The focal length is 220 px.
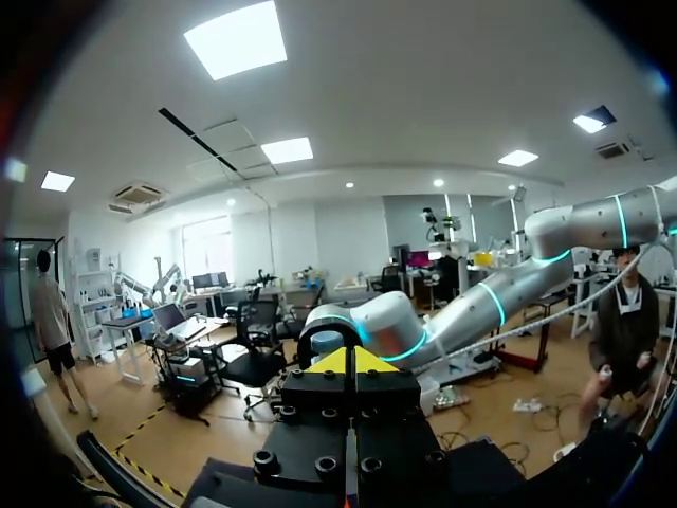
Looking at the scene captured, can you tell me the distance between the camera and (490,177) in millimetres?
3705

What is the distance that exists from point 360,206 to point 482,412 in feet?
15.05

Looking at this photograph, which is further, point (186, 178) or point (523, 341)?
point (186, 178)

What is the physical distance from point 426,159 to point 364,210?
2055mm

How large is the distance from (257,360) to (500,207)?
671.6 centimetres

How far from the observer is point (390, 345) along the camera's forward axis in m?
0.36

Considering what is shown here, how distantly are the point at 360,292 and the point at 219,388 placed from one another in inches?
91.22

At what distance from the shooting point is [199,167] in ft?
7.71

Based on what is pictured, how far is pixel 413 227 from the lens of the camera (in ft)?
17.04

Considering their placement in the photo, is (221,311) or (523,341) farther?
(221,311)

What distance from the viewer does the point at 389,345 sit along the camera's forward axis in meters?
0.36

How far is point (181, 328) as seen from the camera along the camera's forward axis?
55.58 inches

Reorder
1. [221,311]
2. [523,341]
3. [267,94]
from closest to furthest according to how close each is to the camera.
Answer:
[267,94], [523,341], [221,311]

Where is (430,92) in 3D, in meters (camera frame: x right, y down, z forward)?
(0.758, -1.609, 1.544)

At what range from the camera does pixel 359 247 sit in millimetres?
4991

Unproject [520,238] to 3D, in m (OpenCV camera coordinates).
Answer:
(4.075, -0.612, 4.161)

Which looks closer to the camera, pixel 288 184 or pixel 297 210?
pixel 288 184

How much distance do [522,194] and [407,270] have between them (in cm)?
295.7

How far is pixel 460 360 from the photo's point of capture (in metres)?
1.86

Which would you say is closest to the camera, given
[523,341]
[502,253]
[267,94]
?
[267,94]

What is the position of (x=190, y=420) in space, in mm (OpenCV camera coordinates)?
(-1320, 1306, 1174)

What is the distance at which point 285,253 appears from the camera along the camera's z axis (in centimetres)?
477.5

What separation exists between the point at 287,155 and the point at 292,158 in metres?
0.12
